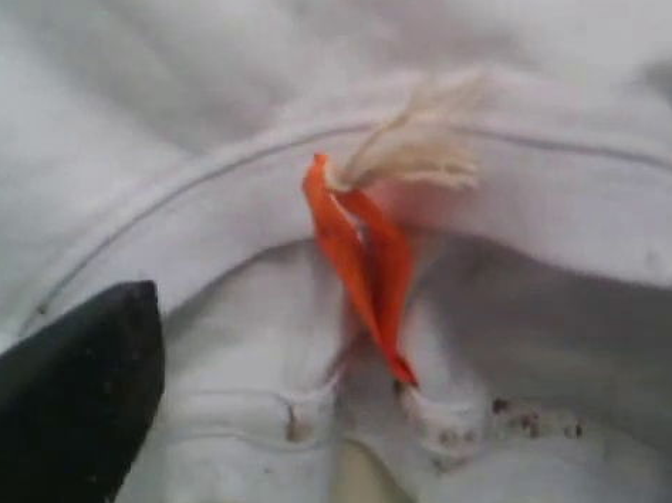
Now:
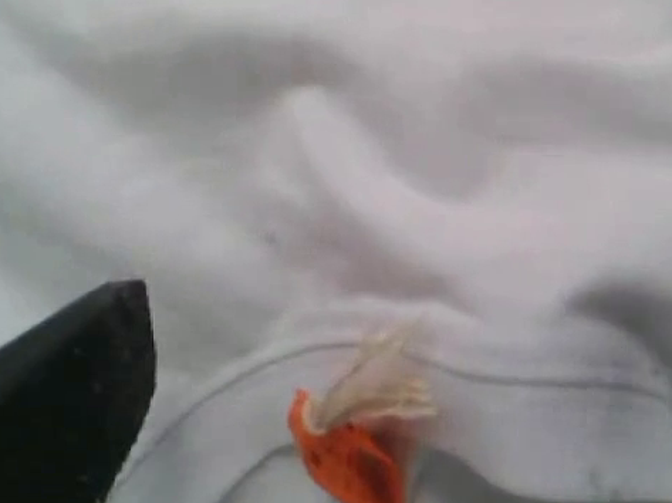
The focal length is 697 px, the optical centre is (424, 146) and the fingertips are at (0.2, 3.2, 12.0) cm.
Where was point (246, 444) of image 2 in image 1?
[236, 238]
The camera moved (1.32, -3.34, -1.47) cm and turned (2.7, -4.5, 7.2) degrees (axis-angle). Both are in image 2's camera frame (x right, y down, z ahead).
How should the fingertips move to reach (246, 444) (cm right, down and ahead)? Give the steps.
Match in image 1: (236, 238)
Lens distortion: small
With the camera's turn undone = (236, 238) rotated by (-2.7, 4.5, -7.2) degrees = (307, 289)
Disparity in y = 289 − 444 = -155 px
Pixels from centre = 289 − 146 = 143 px
Depth = (focal length × move down − pixels from centre × move ahead) ÷ disparity = (697 × (-3.34) − 143 × (-1.47)) ÷ (-155) = (-2327.98 − (-210.21)) ÷ (-155) = -2117.77 ÷ (-155) = 13.7 cm
Right of the camera = (x − centre x) × depth ÷ focal length = (246 − 424) × 13.7 ÷ 697 = -3.5 cm
Down from the camera = (y − centre y) × depth ÷ focal length = (444 − 146) × 13.7 ÷ 697 = 5.9 cm
From the fingertips = (right, down, depth) − fingertips = (-3.5, 5.9, 13.7) − (0.2, 3.2, 12.0) = (-3.7, 2.7, 1.7) cm
Between the fingers? no
